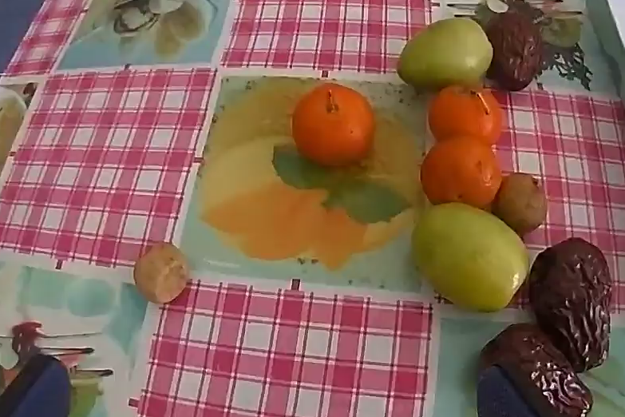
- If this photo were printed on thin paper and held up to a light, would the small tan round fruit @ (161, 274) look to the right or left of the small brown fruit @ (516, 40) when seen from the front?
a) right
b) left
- b
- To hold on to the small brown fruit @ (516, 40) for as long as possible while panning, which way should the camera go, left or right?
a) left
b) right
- b
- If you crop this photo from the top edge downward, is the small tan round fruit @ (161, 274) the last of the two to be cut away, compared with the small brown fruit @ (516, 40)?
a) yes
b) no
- a
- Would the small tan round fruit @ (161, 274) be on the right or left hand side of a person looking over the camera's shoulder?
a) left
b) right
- a
